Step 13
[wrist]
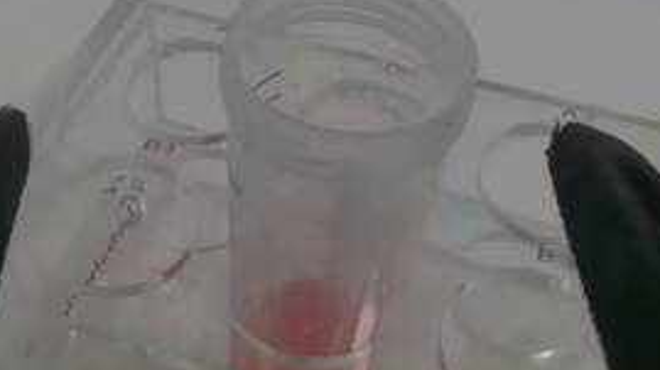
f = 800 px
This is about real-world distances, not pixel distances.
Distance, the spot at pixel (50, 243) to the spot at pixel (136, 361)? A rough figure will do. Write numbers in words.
two inches
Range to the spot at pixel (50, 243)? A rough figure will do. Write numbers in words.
eight inches
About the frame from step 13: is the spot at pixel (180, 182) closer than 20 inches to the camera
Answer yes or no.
yes
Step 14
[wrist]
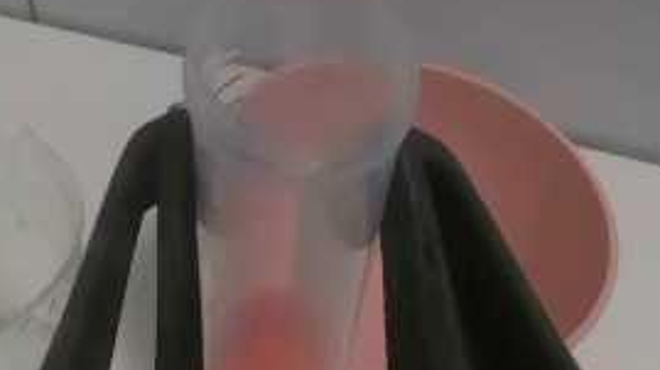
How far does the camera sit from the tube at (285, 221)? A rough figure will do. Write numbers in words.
five inches
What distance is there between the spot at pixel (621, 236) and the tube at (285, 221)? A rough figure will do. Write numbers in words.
twelve inches
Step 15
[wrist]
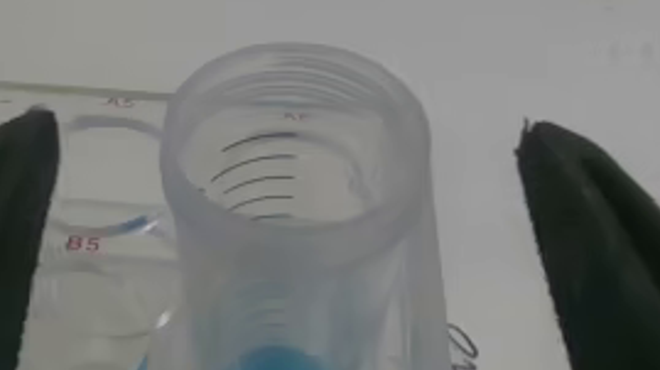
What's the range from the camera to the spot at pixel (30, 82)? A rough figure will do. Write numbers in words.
ten inches
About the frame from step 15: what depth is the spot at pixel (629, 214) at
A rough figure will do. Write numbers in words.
four inches
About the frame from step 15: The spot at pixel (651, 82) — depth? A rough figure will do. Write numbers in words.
twelve inches
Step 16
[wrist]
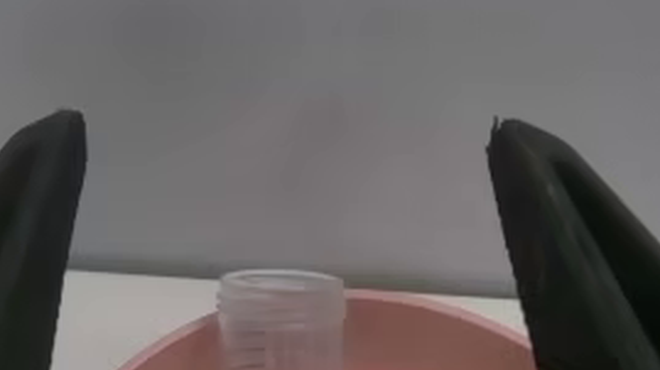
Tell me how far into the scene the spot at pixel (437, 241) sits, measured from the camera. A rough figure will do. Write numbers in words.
eleven inches
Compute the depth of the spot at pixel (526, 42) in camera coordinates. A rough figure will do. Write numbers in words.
nine inches
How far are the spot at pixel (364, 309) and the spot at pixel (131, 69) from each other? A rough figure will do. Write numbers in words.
four inches
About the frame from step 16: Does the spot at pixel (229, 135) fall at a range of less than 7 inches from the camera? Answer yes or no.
no
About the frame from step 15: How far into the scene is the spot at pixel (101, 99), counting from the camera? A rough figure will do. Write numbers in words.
ten inches
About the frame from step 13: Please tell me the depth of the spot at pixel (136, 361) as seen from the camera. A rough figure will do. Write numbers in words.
eight inches
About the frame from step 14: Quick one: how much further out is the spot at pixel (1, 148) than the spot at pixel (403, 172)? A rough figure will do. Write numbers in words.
five inches
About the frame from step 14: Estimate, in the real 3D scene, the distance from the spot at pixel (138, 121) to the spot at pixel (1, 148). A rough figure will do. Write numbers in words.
six inches
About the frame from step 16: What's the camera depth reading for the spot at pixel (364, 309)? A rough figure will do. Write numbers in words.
eight inches
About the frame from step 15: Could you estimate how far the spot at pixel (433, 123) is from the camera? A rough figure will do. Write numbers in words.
eleven inches
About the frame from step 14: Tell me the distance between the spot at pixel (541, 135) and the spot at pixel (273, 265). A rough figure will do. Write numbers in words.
eight inches
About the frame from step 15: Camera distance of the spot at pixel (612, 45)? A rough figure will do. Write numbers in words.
twelve inches
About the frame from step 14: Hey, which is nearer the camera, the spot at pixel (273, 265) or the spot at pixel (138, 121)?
the spot at pixel (273, 265)
